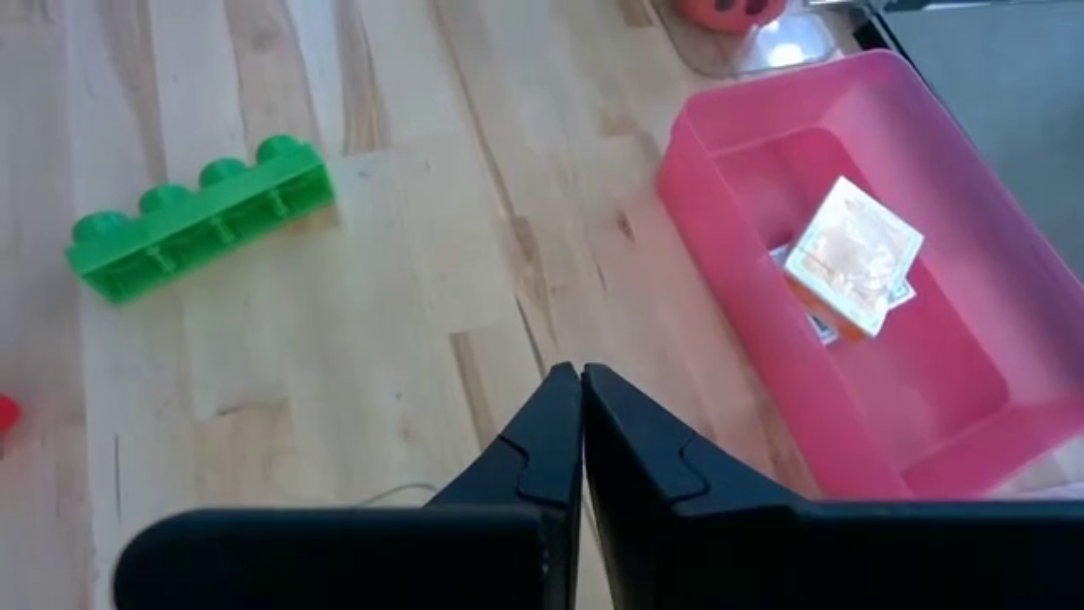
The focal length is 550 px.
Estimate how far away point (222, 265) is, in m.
0.30
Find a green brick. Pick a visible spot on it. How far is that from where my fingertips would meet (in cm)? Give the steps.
Where the fingertips would meet: at (593, 397), depth ≈ 10.9 cm
Green brick: at (129, 253), depth ≈ 26.5 cm
Ahead = object depth - fingertip depth = 26.5 - 10.9 = 15.6 cm
Right of the fingertips ≈ -21.0 cm
Down from the fingertips ≈ -4.3 cm
Straight-line distance = √(ahead² + right² + down²) = √(15.6² + (-21.0)² + (-4.3)²) = 26.5 cm
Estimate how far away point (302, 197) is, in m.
0.31
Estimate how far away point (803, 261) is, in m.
0.32
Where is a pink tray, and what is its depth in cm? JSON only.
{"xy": [923, 409], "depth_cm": 34.7}
